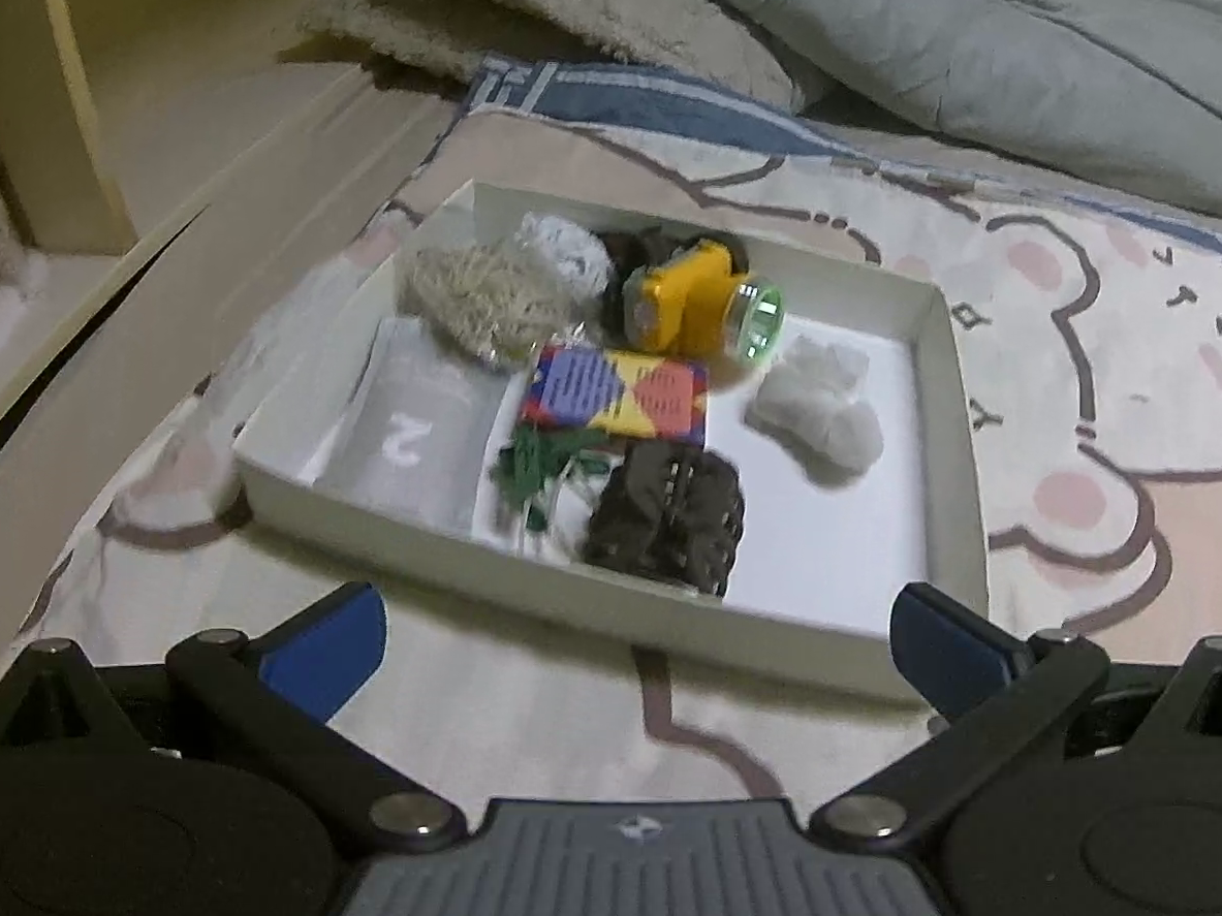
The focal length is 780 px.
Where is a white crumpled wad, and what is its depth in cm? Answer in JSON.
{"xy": [821, 406], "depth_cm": 38.1}
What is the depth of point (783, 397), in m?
0.391
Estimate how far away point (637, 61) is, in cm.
63.9
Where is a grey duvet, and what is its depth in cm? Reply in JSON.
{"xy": [1002, 8], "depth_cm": 71.1}
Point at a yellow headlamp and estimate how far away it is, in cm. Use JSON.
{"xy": [692, 308], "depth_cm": 41.8}
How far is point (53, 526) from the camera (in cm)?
32.1
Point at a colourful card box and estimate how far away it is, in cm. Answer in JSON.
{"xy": [620, 392], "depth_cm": 38.7}
